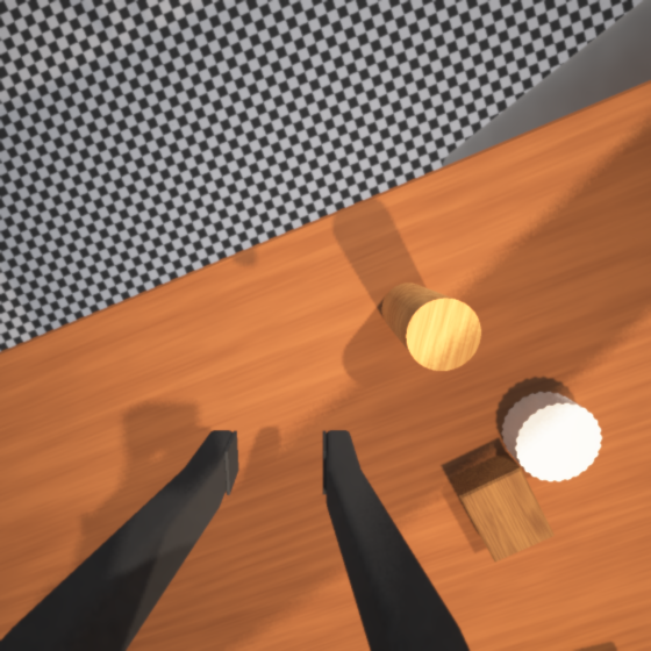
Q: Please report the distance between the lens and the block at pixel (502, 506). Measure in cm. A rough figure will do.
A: 26
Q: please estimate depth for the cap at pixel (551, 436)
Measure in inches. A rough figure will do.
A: 10
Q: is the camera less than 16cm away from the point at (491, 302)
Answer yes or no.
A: No
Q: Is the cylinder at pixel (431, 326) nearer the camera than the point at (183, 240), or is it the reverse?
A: cylinder at pixel (431, 326)
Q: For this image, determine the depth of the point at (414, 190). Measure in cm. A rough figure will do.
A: 25
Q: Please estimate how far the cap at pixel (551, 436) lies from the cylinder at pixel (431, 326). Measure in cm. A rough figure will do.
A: 15
